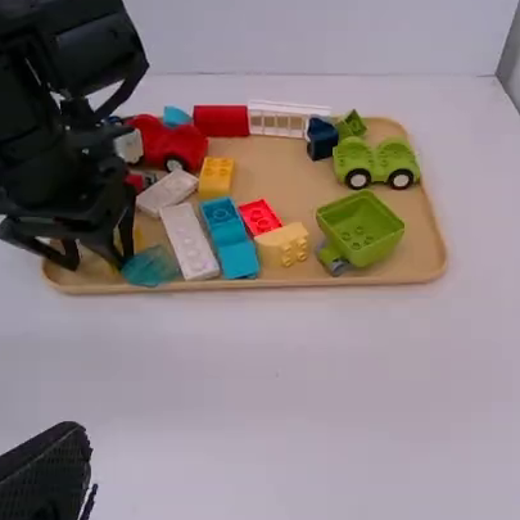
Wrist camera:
Can I get the width of the green wheeled vehicle seen at column 362, row 231 (m)?
=> Measured across, the green wheeled vehicle seen at column 362, row 231 comes to 0.080 m.
Distance of the green wheeled vehicle seen at column 362, row 231 from the lens (m)?
=> The z-distance from the camera to the green wheeled vehicle seen at column 362, row 231 is 0.487 m.
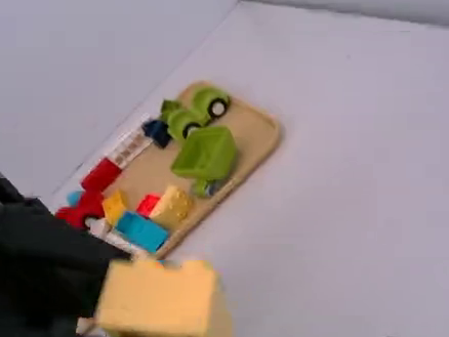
Can I get the width of the block seen at column 172, row 208 (m)?
=> Measured across, the block seen at column 172, row 208 comes to 0.037 m.
Distance of the wooden tray seen at column 148, row 174 from the lens (m)?
=> The z-distance from the camera to the wooden tray seen at column 148, row 174 is 0.605 m.
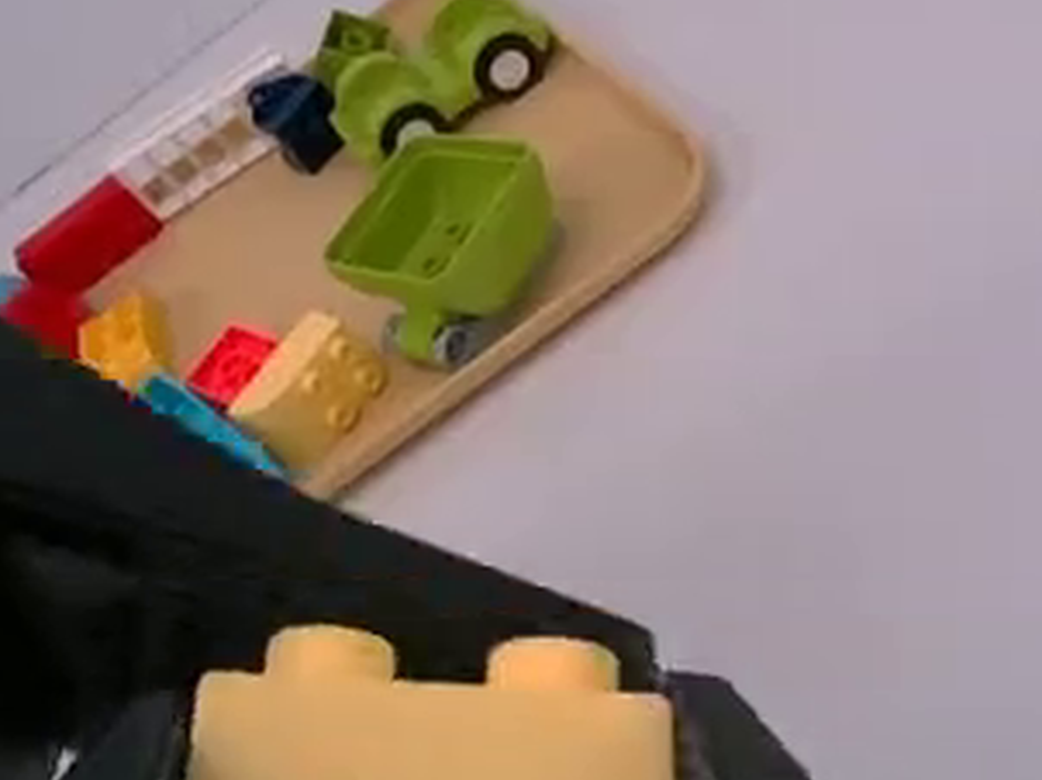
Distance of the block seen at column 315, row 384 from the lens (m)?
=> The z-distance from the camera to the block seen at column 315, row 384 is 0.464 m.
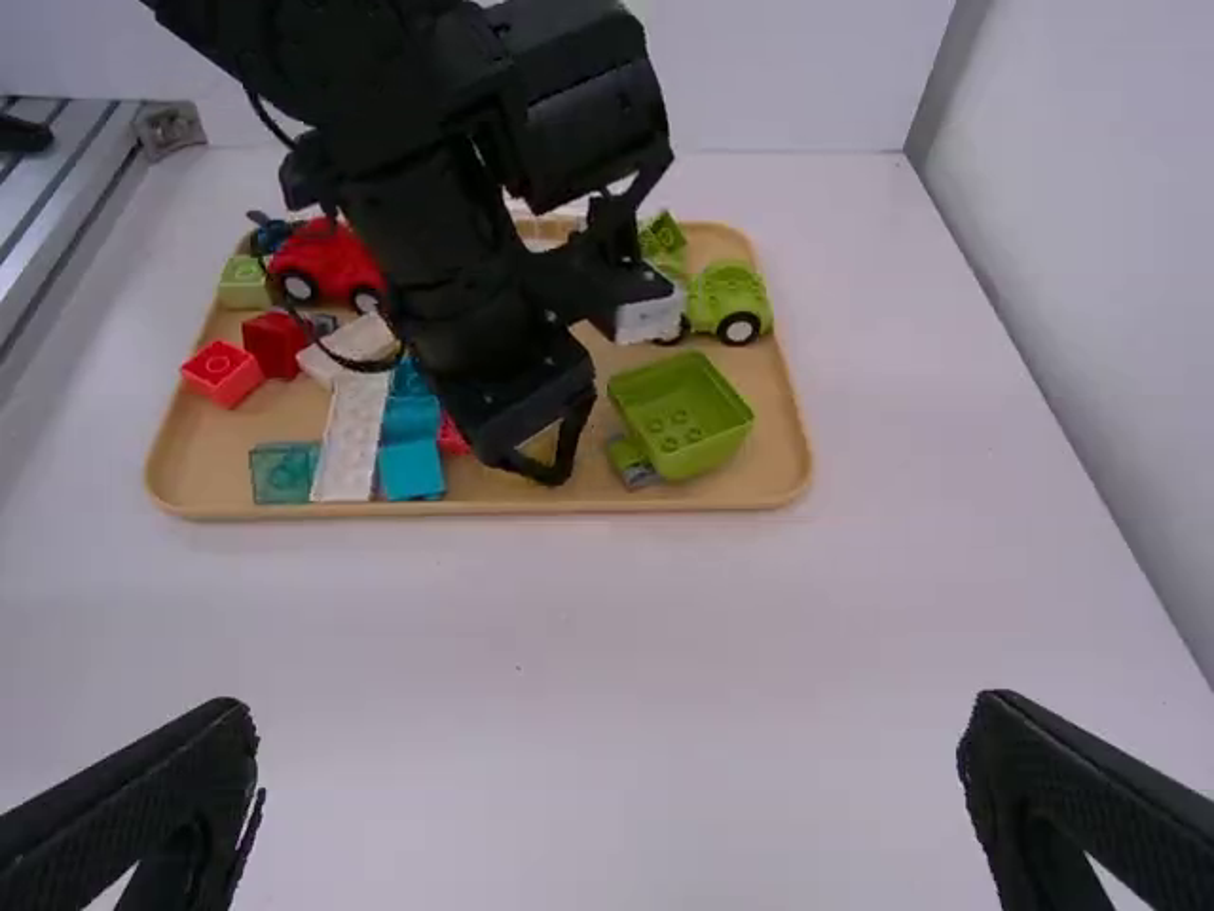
Distance of the block seen at column 220, row 371 from the lens (m)?
=> The z-distance from the camera to the block seen at column 220, row 371 is 0.440 m.
